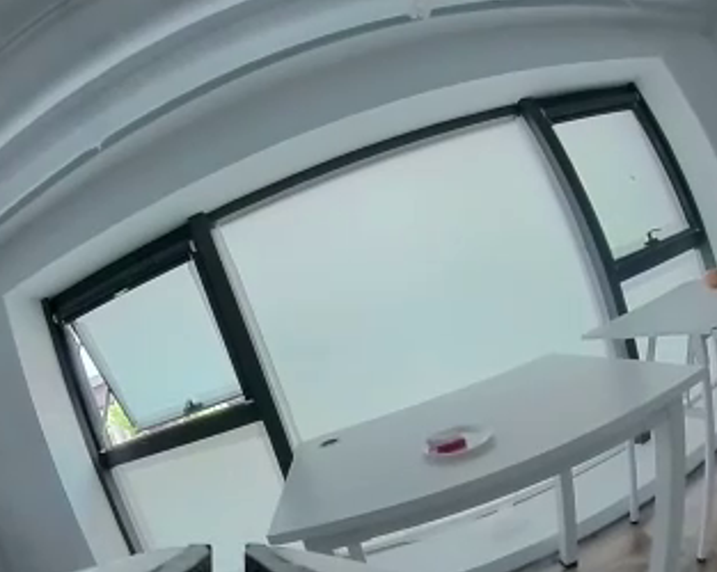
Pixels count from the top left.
I want to know how far the spot at pixel (232, 191) is from the camera. In meters, please. Digits only. Answer: 1.35
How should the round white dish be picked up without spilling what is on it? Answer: It should be grasped gently by the rim and kept level while it is lifted slowly.
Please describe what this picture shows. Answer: The picture shows a tilted view of a bright room with white tables, one of which holds a white dish with a red item on it, in front of dark-framed windows with frosted or covered panes, one of which is tilted open.
Compare the depth of the spot at pixel (104, 90) and the spot at pixel (111, 424); which is closer to the camera? Answer: spot at pixel (104, 90)
Need depth of the plate at (459, 442) from the camera. In meters, please. Digits only. Answer: 0.65
In this photo, does the spot at pixel (525, 335) lie less than 4 meters from the point the shot was taken from? True or false? Answer: true
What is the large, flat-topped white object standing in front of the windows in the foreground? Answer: It is a white table.
